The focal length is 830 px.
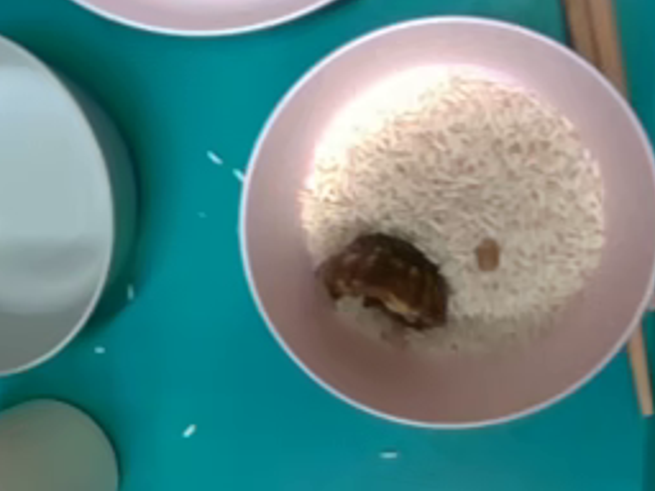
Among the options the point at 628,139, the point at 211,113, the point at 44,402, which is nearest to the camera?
the point at 628,139

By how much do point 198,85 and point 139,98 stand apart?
2.3 cm

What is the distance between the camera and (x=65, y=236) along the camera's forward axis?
1.026 ft

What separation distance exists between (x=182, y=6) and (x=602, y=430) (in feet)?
0.667

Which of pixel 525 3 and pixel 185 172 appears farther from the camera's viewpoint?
pixel 185 172

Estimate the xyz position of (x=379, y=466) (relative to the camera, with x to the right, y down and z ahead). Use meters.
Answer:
(0.019, 0.082, 0.308)

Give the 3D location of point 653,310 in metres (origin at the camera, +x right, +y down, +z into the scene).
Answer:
(0.106, 0.022, 0.279)

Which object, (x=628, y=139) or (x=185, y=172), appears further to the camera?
(x=185, y=172)

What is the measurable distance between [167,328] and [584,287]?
0.492 ft

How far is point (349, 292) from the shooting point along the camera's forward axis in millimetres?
279

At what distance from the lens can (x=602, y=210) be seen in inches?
10.41

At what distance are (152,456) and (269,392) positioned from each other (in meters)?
0.058

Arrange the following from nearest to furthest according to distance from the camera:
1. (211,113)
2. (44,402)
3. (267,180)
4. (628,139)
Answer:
(628,139) → (267,180) → (211,113) → (44,402)

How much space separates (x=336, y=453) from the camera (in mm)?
310

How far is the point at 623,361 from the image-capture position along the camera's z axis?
0.284 meters

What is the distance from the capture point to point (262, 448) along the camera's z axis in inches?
12.42

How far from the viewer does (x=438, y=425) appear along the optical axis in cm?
26.0

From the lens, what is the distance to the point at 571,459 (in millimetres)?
294

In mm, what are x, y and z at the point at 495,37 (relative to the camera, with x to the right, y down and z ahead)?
(47, -59, 242)

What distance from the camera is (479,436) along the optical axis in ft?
0.979

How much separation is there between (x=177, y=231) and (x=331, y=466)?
0.105 m

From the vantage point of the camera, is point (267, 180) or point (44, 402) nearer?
point (267, 180)

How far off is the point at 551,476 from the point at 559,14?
0.515 ft
